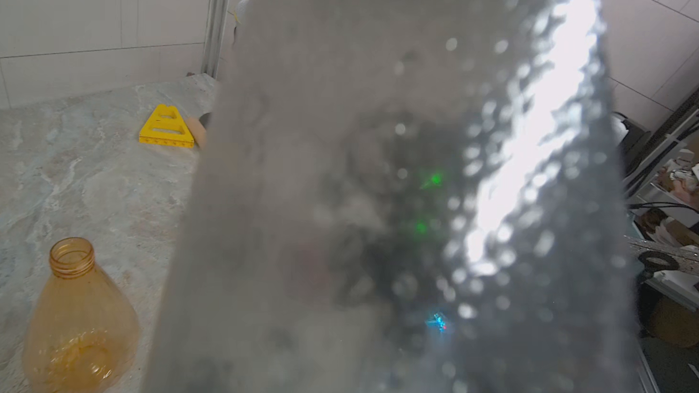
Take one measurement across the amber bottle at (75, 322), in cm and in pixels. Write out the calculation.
Actual size: about 11.0 cm
Opposite edges: (34, 310), (138, 341)
Size in pixels = sqrt((138 - 34)^2 + (341 - 310)^2) = 109 px
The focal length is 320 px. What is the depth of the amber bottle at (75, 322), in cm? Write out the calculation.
Distance from the camera = focal length * actual size / size in pixels = 320 * 11.0 / 109 = 32.3 cm
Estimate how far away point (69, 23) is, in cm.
59.2
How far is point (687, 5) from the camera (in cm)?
54.5
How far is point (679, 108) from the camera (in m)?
0.552
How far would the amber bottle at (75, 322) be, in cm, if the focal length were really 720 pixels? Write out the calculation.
Distance from the camera = focal length * actual size / size in pixels = 720 * 11.0 / 109 = 72.7 cm
